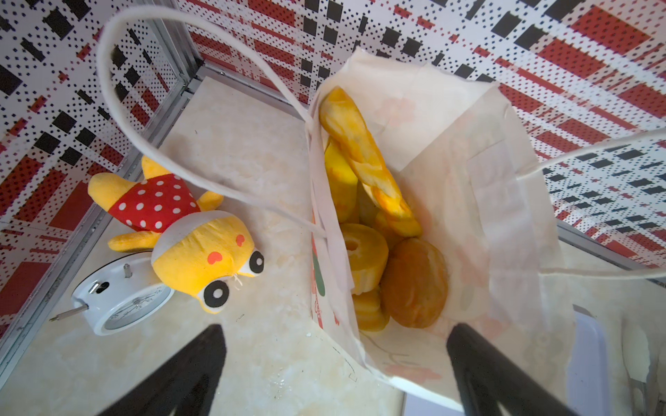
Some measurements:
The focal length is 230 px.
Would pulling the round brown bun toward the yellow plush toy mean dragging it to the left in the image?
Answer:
yes
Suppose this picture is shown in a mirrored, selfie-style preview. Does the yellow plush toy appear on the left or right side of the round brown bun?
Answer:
right
